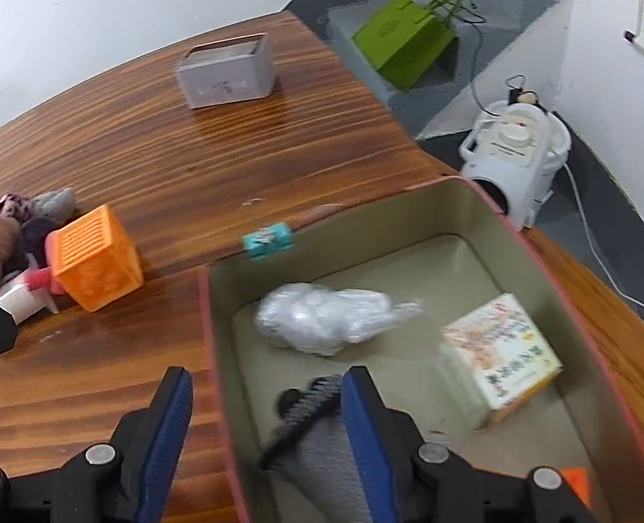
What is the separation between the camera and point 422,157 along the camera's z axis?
34.6 cm

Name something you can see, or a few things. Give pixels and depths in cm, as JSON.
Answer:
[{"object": "pink container", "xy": [565, 411], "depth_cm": 19.3}, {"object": "grey tin", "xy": [228, 70], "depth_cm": 42.0}, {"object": "white heater", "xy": [516, 155], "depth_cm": 47.1}, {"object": "white plastic bag", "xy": [326, 316], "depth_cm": 21.1}, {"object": "yellow carton", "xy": [503, 352], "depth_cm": 17.9}, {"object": "teal binder clip", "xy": [269, 240], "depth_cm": 22.3}]

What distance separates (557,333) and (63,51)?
217.6 centimetres

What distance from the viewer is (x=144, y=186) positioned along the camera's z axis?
0.377m

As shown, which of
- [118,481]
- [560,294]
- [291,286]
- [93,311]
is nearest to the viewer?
[118,481]

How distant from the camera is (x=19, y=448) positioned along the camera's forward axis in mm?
213

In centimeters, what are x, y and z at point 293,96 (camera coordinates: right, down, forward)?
(-2.9, -19.3, 44.2)

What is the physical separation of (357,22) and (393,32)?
0.598m

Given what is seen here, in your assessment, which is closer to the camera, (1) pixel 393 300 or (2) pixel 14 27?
(1) pixel 393 300

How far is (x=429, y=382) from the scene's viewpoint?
0.728ft

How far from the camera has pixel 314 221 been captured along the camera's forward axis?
231 millimetres

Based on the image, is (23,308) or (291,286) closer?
(291,286)

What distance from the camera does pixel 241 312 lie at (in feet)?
0.860

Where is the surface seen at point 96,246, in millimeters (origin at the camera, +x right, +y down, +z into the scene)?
(-163, -12, 259)

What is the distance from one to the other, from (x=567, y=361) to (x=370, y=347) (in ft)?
0.393

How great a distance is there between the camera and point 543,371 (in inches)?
6.63

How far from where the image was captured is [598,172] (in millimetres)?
1046

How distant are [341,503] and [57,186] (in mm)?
474
